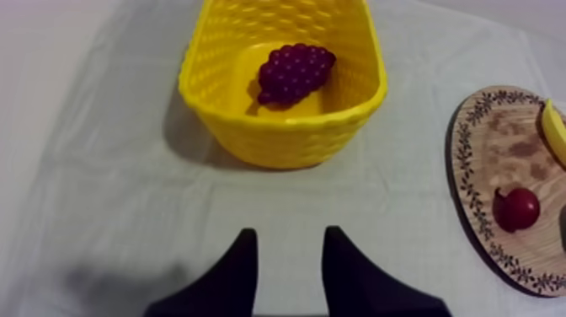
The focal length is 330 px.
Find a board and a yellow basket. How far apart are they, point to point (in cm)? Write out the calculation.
Board: pixel (472, 169), depth ≈ 34.6 cm
Yellow basket: pixel (278, 139), depth ≈ 27.5 cm
Difference across the image ≈ 23.3 cm
Depth difference = 34.6 - 27.5 = 7.1 cm
Distance = √(difference across the image² + depth difference²) = √(23.3² + 7.1²) = 24.4 cm
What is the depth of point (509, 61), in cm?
45.0
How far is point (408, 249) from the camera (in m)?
0.313
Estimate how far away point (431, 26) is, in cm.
48.6
